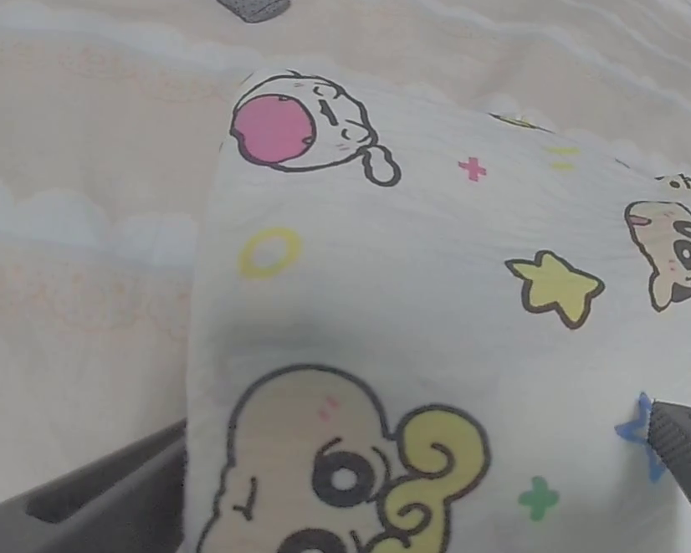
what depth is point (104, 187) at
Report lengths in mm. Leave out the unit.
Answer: 119
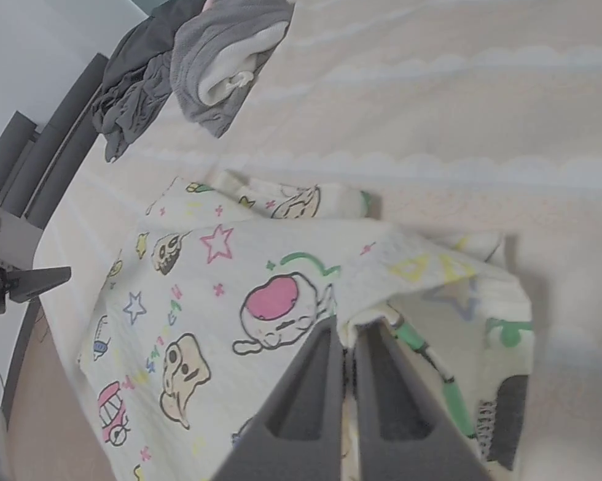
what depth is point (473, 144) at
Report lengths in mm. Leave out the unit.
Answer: 148
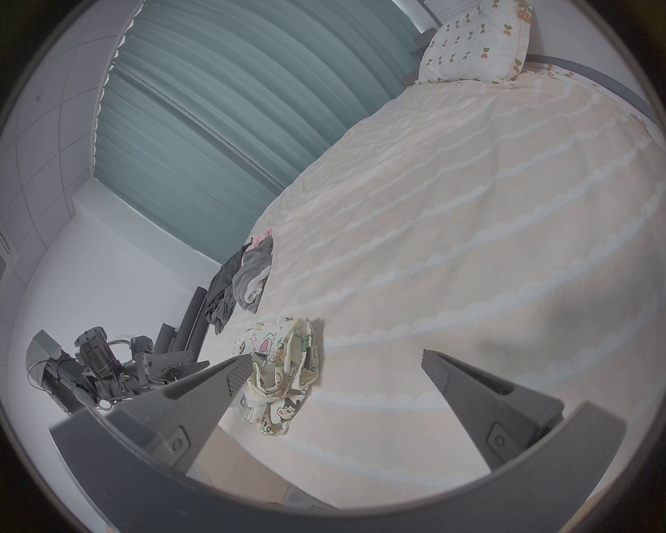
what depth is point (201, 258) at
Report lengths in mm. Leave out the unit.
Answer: 2232
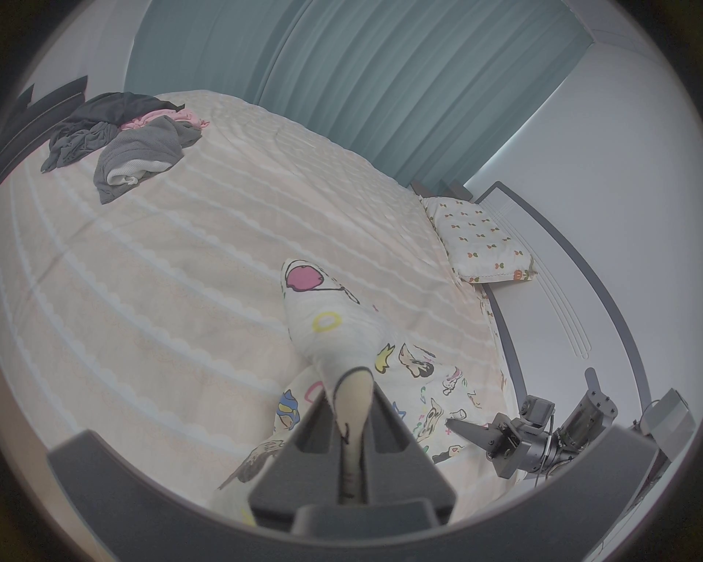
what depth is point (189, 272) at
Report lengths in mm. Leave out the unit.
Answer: 210
